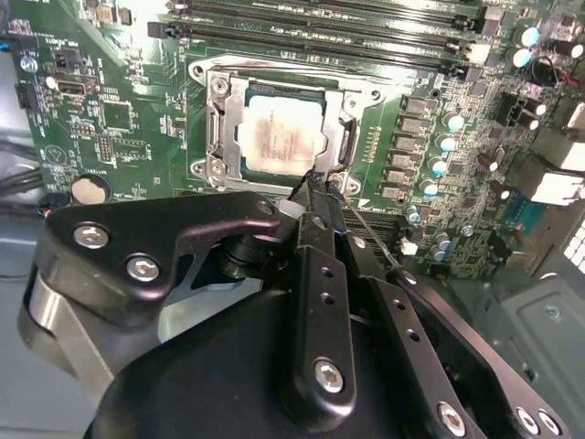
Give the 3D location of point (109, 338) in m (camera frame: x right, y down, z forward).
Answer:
(-0.033, 0.022, 0.065)

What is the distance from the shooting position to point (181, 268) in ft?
0.301

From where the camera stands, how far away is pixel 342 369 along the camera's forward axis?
0.065 meters

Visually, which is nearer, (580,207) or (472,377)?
(472,377)

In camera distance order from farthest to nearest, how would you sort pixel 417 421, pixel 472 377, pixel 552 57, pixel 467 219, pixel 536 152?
1. pixel 467 219
2. pixel 536 152
3. pixel 552 57
4. pixel 472 377
5. pixel 417 421

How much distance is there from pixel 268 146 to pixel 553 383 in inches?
7.14

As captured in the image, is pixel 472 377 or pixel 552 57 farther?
pixel 552 57

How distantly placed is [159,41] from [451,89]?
0.500 ft

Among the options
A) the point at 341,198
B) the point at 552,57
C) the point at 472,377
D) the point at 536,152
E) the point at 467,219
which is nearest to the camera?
the point at 472,377

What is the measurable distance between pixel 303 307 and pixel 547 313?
173 millimetres

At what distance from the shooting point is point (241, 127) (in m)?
0.196

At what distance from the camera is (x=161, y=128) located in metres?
0.204

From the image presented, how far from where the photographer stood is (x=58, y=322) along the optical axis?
6.9 centimetres

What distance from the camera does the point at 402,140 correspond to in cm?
19.9

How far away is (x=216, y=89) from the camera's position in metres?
0.185

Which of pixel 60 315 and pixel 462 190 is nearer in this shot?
pixel 60 315

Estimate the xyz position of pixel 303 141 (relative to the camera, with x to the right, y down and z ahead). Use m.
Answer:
(0.007, -0.042, 0.199)

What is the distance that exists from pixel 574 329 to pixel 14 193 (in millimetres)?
335

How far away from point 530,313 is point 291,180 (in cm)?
15.0

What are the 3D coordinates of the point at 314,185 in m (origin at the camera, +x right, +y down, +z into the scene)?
(0.010, -0.014, 0.156)

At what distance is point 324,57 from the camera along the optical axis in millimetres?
182

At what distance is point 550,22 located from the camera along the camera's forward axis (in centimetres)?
17.3

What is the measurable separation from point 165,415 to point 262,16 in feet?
0.568
